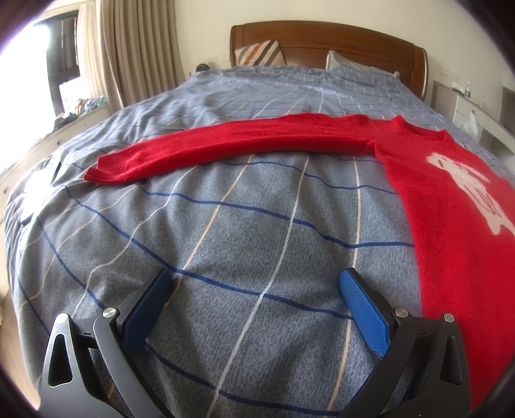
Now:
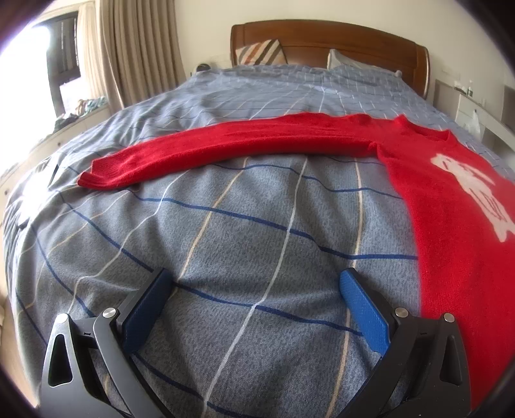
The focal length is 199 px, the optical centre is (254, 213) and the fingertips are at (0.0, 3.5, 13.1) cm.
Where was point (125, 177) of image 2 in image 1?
[132, 172]
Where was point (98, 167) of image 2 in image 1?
[103, 163]
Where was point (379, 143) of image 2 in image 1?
[377, 142]
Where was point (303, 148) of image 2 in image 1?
[305, 146]
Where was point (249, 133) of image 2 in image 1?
[253, 132]
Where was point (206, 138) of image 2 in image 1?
[211, 136]
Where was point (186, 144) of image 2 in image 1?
[192, 141]
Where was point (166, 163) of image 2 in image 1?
[174, 159]
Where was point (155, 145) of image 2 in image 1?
[162, 142]
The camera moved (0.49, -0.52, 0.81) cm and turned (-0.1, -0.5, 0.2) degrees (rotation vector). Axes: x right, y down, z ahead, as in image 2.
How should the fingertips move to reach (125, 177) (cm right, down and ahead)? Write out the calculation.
Match in image 1: (132, 172)
Lens distortion: too large to triangulate
Depth by eye ≈ 16.5 cm
Right of the camera ≈ -12.9 cm
Down from the camera ≈ -3.6 cm
From the fingertips = (right, down, depth) - fingertips = (-12.9, -3.6, 16.5) - (0.0, 3.5, 13.1) = (-12.9, -7.1, 3.4) cm
If I closed now, would that point be between the fingertips? no
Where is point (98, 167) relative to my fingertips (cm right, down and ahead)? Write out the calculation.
Match in image 1: (103, 163)
Lens distortion: too large to triangulate
Depth by eye ≈ 18.5 cm
Right of the camera ≈ -19.5 cm
Down from the camera ≈ -5.8 cm
From the fingertips = (right, down, depth) - fingertips = (-19.5, -5.8, 18.5) - (0.0, 3.5, 13.1) = (-19.5, -9.3, 5.4) cm
If I closed now, would that point be between the fingertips? no
